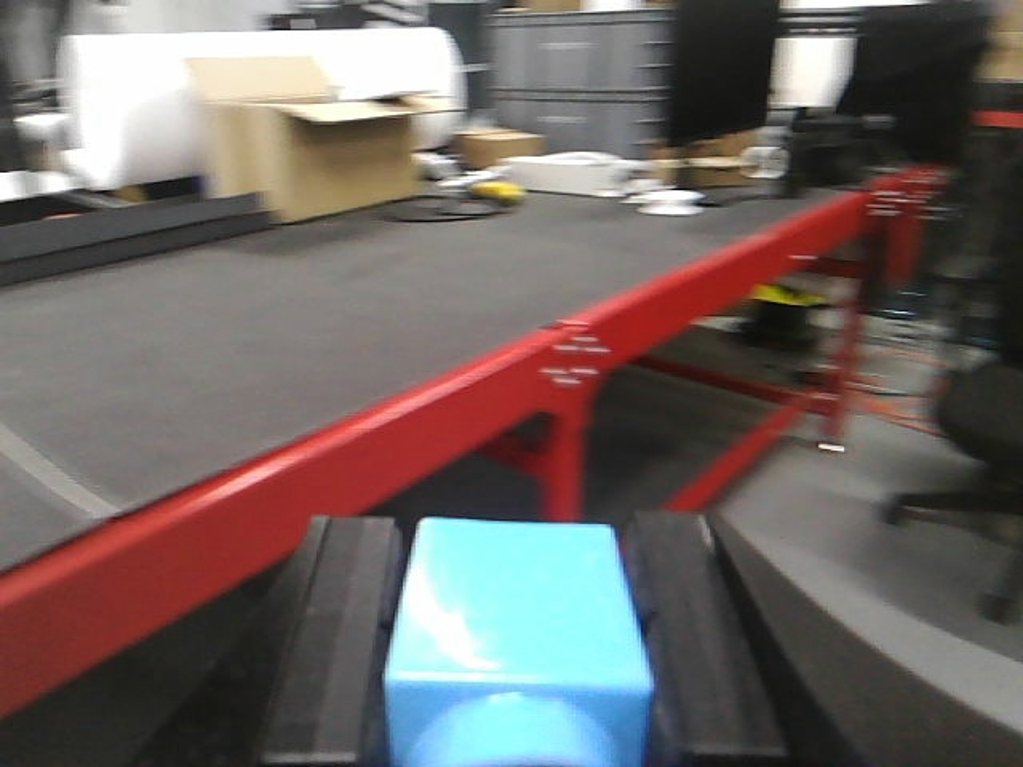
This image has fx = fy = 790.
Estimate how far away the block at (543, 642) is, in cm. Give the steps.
Actual size: about 3.0 cm
Opposite edges: (390, 642), (644, 642)
Size in the image = 644 - 390 = 254 px
Depth = focal length * actual size / size in the image = 790 * 3.0 / 254 = 9.3 cm
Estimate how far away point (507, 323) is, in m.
1.09
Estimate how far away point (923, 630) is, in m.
1.57
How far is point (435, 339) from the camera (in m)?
1.05
